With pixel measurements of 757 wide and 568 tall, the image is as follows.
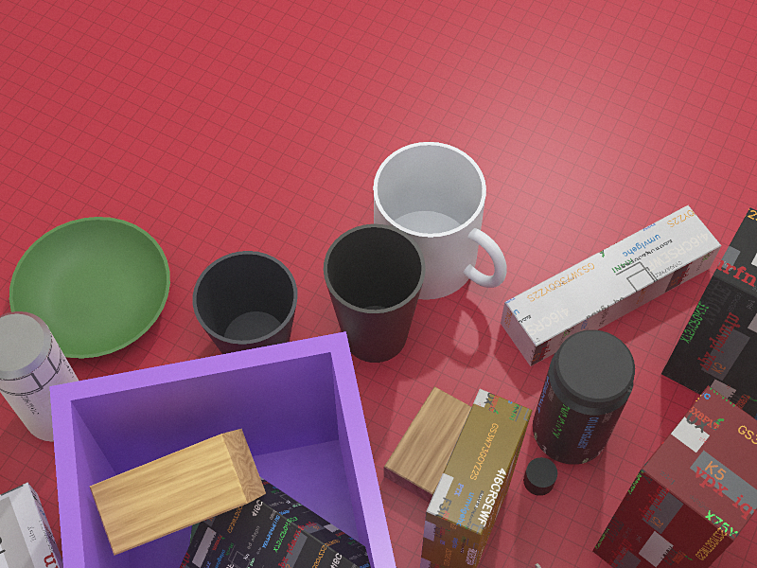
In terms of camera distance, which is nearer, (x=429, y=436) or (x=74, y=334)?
(x=429, y=436)

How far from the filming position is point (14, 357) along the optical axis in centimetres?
82.2

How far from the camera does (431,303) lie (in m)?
0.99

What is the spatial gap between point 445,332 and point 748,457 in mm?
314

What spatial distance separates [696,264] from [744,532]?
8.78 inches

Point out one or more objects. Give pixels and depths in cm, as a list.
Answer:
- jar (583, 396): 81.1 cm
- cup (375, 283): 95.8 cm

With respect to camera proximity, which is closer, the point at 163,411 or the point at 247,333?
the point at 163,411

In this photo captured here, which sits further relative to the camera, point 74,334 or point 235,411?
point 74,334

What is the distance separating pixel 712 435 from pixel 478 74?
0.49 m

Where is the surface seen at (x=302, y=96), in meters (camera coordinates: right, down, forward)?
(-0.072, -0.176, 1.095)

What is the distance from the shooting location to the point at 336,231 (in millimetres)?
1025

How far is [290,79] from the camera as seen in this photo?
110.4cm

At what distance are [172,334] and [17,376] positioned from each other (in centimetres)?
18.0

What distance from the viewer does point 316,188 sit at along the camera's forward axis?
1046 mm

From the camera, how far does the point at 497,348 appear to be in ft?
3.19

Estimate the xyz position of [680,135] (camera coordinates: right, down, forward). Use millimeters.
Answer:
(278, -136, 1072)

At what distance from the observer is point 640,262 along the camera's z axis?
963mm

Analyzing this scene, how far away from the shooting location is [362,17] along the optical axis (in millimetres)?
1140
